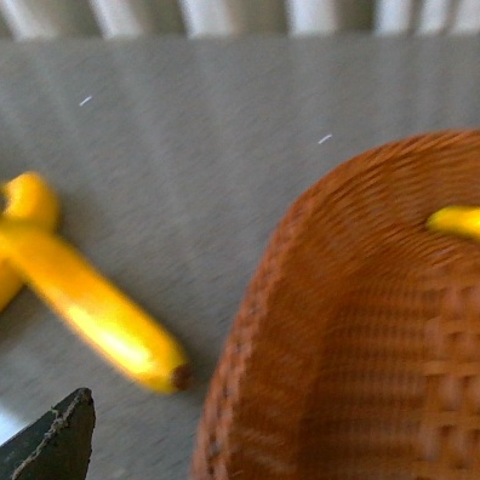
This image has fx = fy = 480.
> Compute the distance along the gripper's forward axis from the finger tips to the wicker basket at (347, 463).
around 104 mm
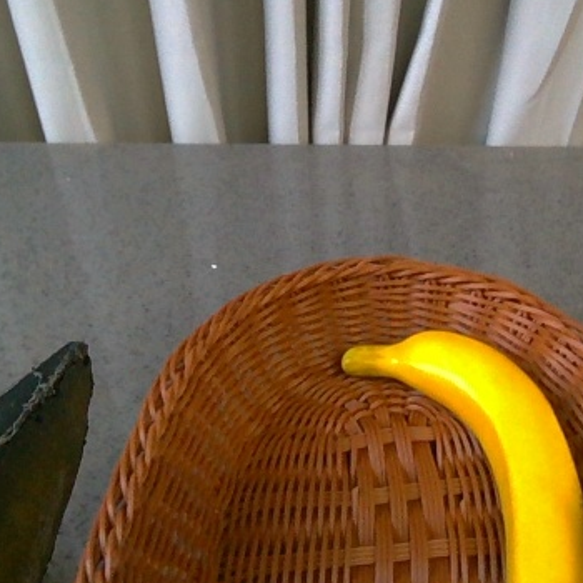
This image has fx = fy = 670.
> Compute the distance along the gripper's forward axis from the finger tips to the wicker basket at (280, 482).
around 148 mm
